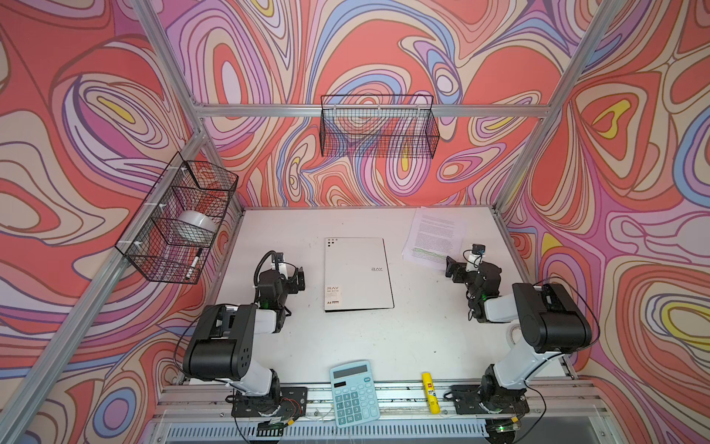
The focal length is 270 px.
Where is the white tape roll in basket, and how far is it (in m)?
(193, 220), 0.747 m
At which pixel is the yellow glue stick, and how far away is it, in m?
(427, 378), 0.773 m
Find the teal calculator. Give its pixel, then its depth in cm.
(353, 386), 75.1 cm
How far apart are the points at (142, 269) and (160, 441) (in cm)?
44.3
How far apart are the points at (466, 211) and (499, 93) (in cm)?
50.6
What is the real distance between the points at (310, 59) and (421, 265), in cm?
80.2
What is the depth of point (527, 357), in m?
0.55
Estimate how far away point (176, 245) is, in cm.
76.4
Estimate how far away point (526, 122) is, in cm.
98.0
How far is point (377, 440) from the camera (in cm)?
69.3
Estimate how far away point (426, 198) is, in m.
1.26
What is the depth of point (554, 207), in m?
0.92
